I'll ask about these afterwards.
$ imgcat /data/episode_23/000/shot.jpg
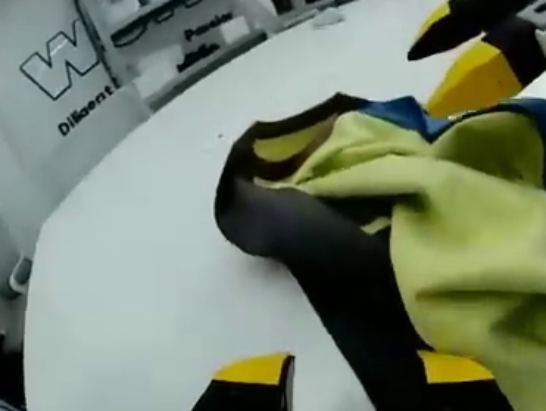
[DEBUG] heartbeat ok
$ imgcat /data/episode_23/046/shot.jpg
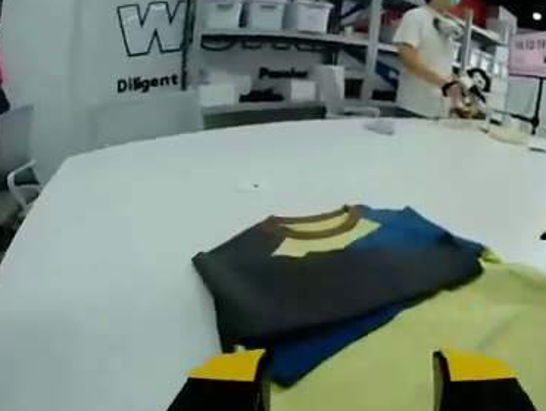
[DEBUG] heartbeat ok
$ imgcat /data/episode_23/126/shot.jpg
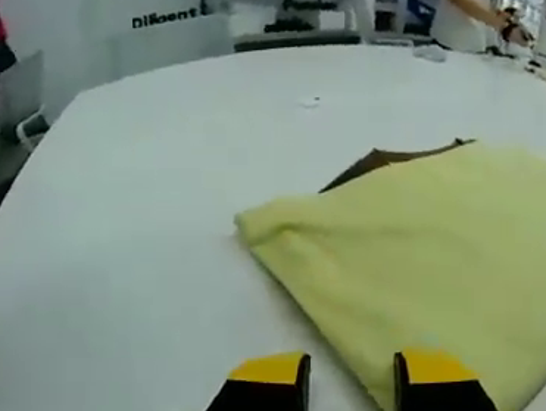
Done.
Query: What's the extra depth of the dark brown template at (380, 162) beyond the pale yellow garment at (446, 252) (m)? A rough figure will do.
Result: 0.10
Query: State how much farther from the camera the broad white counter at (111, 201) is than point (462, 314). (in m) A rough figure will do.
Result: 0.14
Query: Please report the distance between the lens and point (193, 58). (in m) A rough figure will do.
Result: 0.96
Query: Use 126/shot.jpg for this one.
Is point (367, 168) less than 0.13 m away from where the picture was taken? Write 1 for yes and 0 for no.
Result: 0
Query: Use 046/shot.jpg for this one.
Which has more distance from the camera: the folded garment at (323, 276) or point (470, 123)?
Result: point (470, 123)
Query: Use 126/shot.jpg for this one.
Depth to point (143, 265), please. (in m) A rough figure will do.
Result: 0.20
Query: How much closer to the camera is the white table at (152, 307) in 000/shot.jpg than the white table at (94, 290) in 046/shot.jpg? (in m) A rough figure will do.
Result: 0.06
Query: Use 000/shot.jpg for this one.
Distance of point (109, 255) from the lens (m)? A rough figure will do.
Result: 0.37
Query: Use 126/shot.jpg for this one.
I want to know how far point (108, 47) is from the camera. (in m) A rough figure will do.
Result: 0.81
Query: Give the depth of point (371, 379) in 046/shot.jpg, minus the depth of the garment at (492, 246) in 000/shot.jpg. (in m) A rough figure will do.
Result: 0.11
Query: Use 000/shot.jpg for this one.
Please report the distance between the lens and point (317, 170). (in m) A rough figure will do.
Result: 0.25
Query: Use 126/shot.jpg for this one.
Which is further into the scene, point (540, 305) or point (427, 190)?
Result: point (427, 190)
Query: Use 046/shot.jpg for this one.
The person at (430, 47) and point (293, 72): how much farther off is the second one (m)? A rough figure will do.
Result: 1.48
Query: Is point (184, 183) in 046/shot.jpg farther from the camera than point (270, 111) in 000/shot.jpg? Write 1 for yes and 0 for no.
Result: 1
